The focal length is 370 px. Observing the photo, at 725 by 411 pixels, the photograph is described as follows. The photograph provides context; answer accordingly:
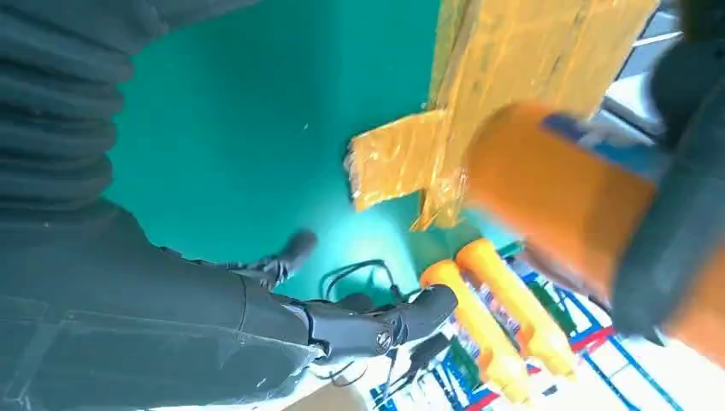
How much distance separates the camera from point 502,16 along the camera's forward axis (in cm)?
40.5

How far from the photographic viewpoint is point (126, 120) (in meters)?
0.299

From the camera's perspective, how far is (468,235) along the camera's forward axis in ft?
2.586

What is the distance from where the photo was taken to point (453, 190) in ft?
2.029

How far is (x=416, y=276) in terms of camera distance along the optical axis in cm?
82.0

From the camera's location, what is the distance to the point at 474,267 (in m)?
0.773

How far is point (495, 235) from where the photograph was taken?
86.1 cm

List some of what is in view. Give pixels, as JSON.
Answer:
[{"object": "held bottle", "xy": [557, 196]}]
